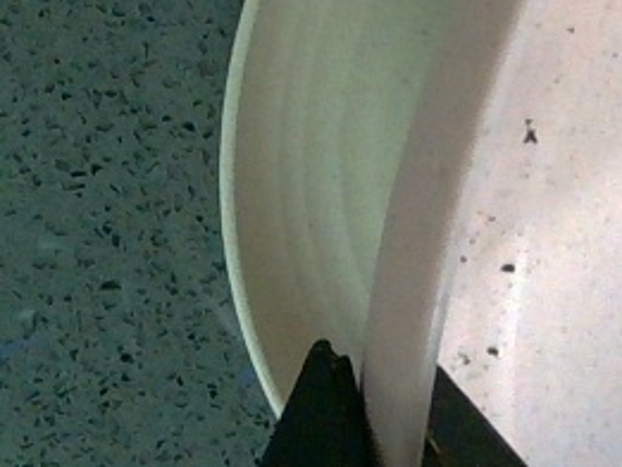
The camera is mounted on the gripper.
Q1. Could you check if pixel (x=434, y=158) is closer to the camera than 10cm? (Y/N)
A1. Y

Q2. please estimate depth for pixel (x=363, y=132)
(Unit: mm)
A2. 198mm

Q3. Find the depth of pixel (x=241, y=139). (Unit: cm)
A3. 17.5cm

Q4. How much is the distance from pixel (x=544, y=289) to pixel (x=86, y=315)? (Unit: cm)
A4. 11.4cm

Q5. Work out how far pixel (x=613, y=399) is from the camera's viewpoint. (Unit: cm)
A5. 13.0cm

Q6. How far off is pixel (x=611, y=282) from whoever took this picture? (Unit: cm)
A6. 12.5cm

